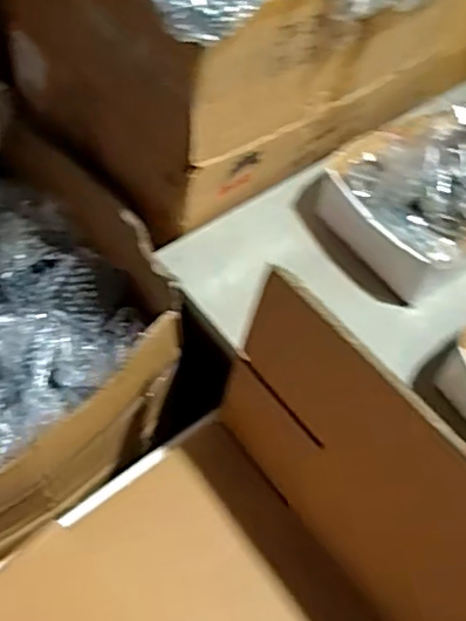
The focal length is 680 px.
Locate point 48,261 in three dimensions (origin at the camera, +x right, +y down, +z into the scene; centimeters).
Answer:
(-23.6, -6.4, 86.5)

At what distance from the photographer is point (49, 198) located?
0.867 meters

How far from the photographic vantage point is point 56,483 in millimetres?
700

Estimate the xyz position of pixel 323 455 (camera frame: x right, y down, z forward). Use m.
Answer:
(0.090, 0.141, 0.717)

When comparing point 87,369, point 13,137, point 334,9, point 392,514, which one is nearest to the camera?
point 334,9

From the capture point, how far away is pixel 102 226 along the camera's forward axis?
0.826 m

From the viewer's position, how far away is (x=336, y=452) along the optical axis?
71.8 cm

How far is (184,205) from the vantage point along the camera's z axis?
72.5cm

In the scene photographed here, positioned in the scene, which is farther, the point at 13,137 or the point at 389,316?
the point at 13,137

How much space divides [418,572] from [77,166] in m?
0.576

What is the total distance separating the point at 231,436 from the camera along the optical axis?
0.723 meters

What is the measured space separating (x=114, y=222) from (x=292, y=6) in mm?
344

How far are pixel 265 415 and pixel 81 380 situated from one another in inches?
8.35

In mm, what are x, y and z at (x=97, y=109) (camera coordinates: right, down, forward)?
(-163, -242, 787)

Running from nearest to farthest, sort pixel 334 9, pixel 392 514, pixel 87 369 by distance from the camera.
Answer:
1. pixel 334 9
2. pixel 392 514
3. pixel 87 369

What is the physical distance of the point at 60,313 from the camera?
818mm

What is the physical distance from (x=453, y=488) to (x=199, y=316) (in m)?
0.288

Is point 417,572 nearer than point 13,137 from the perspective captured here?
Yes

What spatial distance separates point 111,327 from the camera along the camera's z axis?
2.618 ft

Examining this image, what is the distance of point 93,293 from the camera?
823 mm

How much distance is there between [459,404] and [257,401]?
19.5 centimetres

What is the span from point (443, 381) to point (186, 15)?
1.313ft
